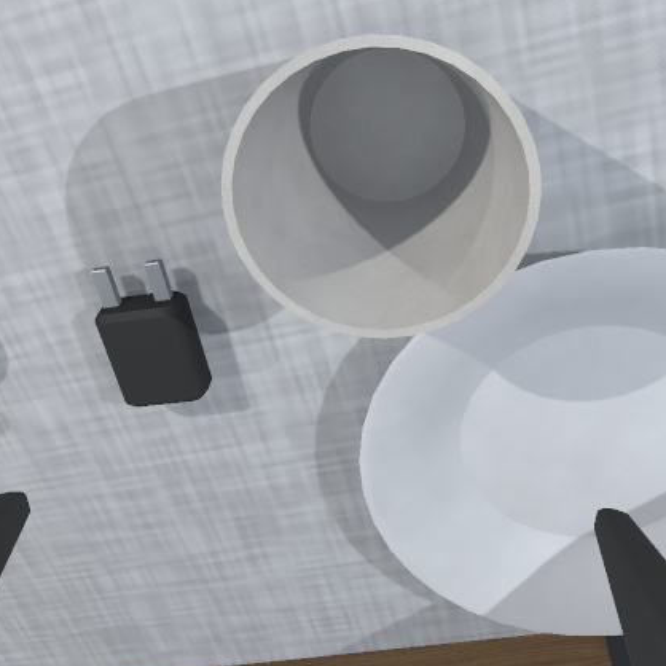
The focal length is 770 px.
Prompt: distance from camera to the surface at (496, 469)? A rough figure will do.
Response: around 343 mm

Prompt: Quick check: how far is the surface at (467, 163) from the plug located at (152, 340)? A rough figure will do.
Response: around 139 mm

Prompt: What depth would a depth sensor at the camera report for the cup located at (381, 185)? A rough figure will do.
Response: around 282 mm

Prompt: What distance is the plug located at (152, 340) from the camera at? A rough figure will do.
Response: around 307 mm

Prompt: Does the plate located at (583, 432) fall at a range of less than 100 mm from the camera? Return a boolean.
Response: false

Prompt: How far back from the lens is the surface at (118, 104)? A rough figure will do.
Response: around 280 mm

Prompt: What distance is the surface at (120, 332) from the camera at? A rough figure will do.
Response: around 307 mm

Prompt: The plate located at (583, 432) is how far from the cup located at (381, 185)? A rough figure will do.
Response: around 139 mm

